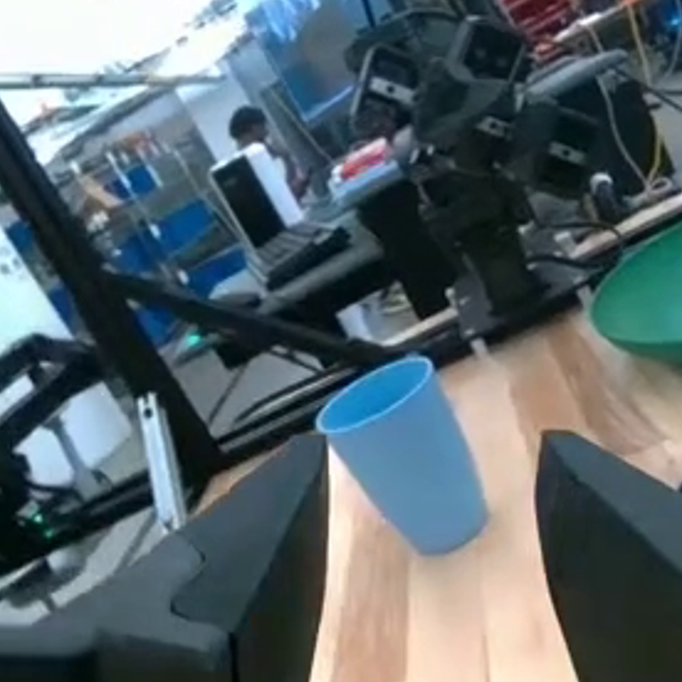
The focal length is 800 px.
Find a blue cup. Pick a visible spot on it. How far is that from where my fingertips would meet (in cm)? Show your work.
Where the fingertips would meet: at (431, 466), depth ≈ 10.9 cm
Blue cup: at (389, 423), depth ≈ 45.9 cm
Ahead = object depth - fingertip depth = 45.9 - 10.9 = 35.0 cm
Right of the fingertips ≈ 1.0 cm
Down from the fingertips ≈ 3.5 cm
Total distance = sqrt(ahead^2 + right^2 + down^2) = sqrt(35.0^2 + 1.0^2 + 3.5^2) = 35.2 cm
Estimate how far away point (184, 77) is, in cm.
463.8
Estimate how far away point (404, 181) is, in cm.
119.8
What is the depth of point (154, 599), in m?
0.062
